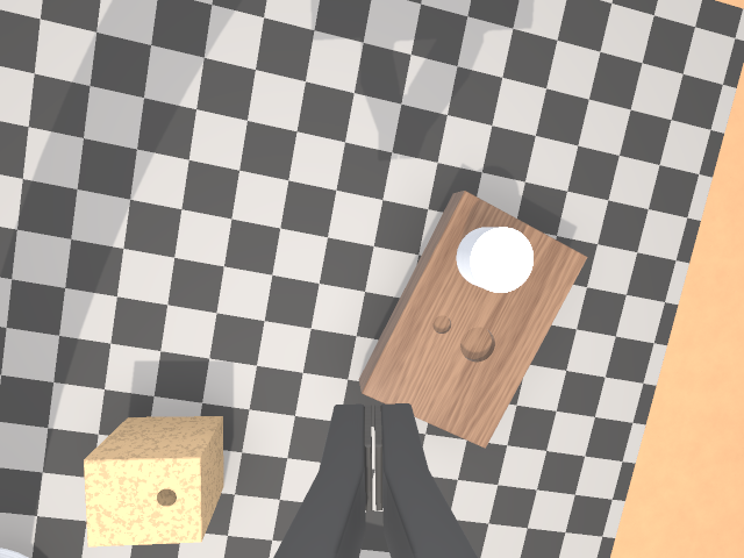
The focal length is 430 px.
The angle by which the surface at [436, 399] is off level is 0°.
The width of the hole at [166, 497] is 1 cm.
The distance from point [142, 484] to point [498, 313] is 23 cm.
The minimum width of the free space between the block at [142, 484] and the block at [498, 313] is 9 cm.
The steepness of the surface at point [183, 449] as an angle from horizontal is 90°.
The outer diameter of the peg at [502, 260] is 4 cm.
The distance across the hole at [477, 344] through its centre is 2 cm.
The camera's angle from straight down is 9°.
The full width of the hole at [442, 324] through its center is 1 cm.
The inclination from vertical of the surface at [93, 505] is 90°.
